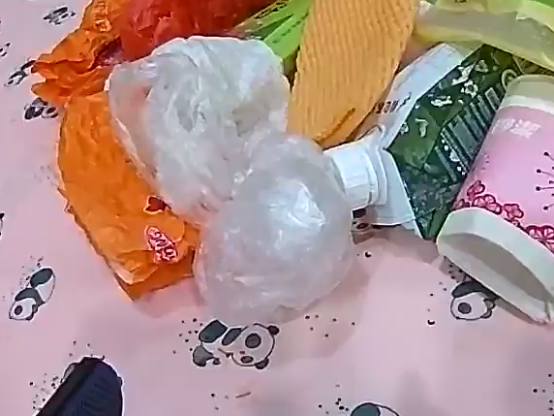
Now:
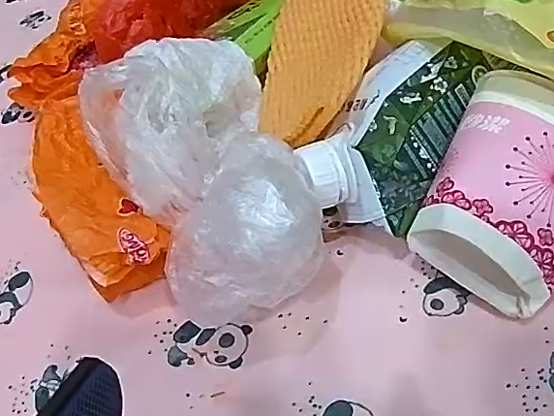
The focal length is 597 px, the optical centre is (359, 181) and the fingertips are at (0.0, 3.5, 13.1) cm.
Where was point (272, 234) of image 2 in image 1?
[304, 235]
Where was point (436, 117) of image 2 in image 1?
[466, 121]
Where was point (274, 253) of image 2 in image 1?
[305, 254]
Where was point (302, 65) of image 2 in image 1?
[332, 66]
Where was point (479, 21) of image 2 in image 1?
[511, 25]
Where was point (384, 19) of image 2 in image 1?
[415, 22]
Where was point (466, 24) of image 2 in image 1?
[497, 28]
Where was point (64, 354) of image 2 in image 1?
[87, 351]
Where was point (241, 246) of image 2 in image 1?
[272, 247]
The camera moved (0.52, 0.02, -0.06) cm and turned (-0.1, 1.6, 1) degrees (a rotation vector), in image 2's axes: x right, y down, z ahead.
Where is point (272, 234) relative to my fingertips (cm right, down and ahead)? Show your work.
Match in image 1: (304, 235)
Lens distortion: small
Corrected for the turn = (304, 235) rotated by (0.1, -1.6, -1) degrees = (288, 235)
Parallax in x = 288 - 272 = 16 px
Pixels from centre = 288 - 359 = -71 px
Depth = (focal length * move right - pixels from centre * move ahead) / parallax = (597 * 0.52 - (-71) * (-0.06)) / 16 = (310.44 - 4.26) / 16 = 306.18 / 16 = 19.1 cm
Right of the camera = (x - centre x) * depth / focal length = (272 - 359) * 19.1 / 597 = -2.8 cm
Down from the camera = (y - centre y) * depth / focal length = (234 - 181) * 19.1 / 597 = 1.7 cm
From the fingertips = (right, down, depth) - fingertips = (-2.8, 1.7, 19.1) - (0.0, 3.5, 13.1) = (-2.8, -1.8, 6.0) cm
Would the fingertips close on that exact spot? no
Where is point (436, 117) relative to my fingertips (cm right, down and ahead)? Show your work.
Match in image 1: (466, 121)
Lens distortion: small
Corrected for the turn = (466, 121) rotated by (0.1, -1.6, -1) degrees = (448, 119)
Parallax in x = 448 - 436 = 12 px
Pixels from centre = 448 - 359 = 89 px
Depth = (focal length * move right - pixels from centre * move ahead) / parallax = (597 * 0.52 - 89 * (-0.06)) / 12 = (310.44 - (-5.34)) / 12 = 315.78 / 12 = 26.3 cm
Right of the camera = (x - centre x) * depth / focal length = (436 - 359) * 26.3 / 597 = 3.4 cm
Down from the camera = (y - centre y) * depth / focal length = (117 - 181) * 26.3 / 597 = -2.8 cm
From the fingertips = (right, down, depth) - fingertips = (3.4, -2.8, 26.3) - (0.0, 3.5, 13.1) = (3.4, -6.3, 13.2) cm
Would the fingertips close on that exact spot? no
